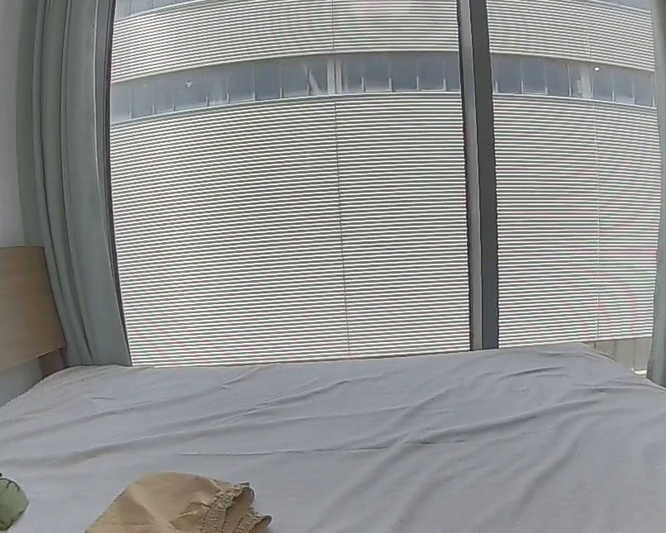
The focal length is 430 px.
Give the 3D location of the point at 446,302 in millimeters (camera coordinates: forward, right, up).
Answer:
(1589, 431, -135)

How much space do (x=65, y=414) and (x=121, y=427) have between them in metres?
0.24

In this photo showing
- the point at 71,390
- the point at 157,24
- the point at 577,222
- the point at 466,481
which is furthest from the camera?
the point at 157,24

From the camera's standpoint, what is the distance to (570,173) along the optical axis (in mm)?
1443

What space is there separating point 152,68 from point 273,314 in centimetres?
109.9

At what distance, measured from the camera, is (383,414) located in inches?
37.13

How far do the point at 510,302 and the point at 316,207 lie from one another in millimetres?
795

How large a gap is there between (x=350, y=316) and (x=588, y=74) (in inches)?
52.93

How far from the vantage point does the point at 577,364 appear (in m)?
1.15

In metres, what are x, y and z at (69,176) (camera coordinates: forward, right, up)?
(1.467, -0.957, 0.340)

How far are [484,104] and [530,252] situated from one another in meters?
0.56

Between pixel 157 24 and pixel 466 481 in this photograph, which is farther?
pixel 157 24

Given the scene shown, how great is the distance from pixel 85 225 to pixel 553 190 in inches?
67.23

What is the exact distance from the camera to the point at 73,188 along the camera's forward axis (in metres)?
1.47

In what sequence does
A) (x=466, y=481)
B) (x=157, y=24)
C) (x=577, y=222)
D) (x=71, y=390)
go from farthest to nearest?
(x=157, y=24) → (x=577, y=222) → (x=71, y=390) → (x=466, y=481)

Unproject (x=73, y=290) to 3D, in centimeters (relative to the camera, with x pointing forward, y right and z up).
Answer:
(152.5, -97.9, -6.7)

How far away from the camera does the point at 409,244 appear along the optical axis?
5.221 ft

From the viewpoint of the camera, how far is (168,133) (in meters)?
1.64

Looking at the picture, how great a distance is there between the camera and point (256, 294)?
161.9cm

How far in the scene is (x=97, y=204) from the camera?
1.52m

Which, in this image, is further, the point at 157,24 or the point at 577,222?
the point at 157,24

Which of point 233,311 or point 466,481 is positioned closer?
point 466,481

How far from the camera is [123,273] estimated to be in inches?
64.79
